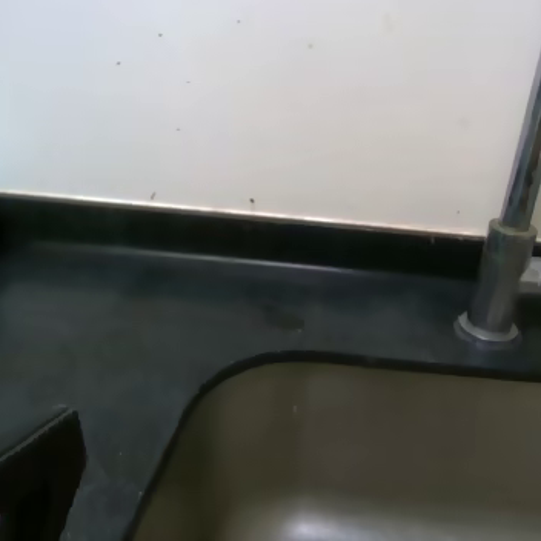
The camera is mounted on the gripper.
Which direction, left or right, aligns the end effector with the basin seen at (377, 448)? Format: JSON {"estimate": "right"}
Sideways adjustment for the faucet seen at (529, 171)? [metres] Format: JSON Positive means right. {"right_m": 0.14}
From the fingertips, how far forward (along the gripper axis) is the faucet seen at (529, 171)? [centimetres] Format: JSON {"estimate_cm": 29}
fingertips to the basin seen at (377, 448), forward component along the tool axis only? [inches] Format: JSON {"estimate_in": 9}
